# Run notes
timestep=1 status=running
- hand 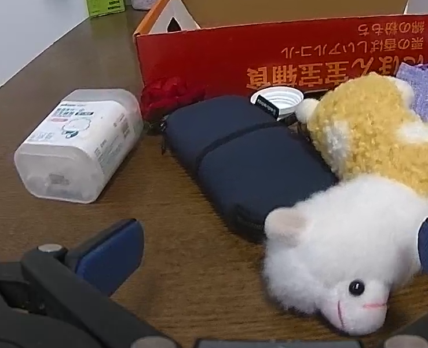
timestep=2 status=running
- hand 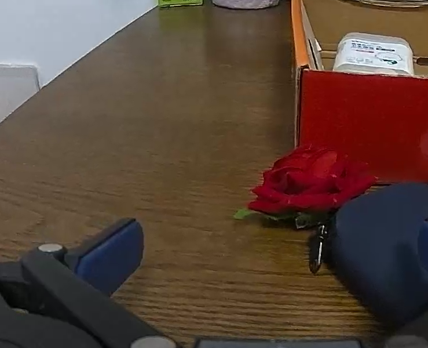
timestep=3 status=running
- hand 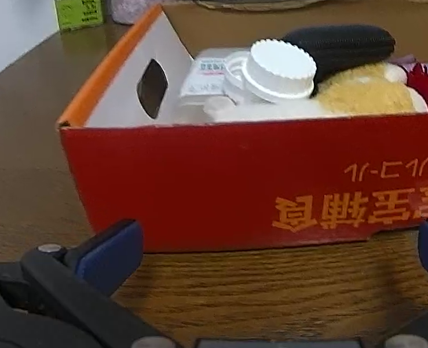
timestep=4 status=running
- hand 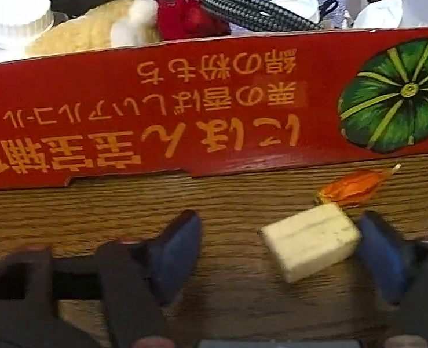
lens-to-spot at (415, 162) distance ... 7.7 in
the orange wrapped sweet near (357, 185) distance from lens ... 7.0 in
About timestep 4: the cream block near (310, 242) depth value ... 6.2 in
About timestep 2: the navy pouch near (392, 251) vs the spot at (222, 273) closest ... The navy pouch near (392, 251)
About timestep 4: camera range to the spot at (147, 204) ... 7.7 in
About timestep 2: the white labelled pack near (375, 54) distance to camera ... 12.4 in
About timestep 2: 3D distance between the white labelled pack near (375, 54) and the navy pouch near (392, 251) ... 7.9 in
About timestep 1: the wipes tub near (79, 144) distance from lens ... 10.5 in
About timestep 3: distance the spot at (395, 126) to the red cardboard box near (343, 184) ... 1.3 in
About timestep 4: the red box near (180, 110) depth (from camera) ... 6.7 in
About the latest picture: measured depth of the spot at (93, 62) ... 6.0 in
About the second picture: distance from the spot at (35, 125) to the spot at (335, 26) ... 12.0 in
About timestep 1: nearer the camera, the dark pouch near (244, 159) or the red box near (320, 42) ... The dark pouch
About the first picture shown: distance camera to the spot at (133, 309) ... 8.2 in
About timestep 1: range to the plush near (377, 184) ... 7.2 in
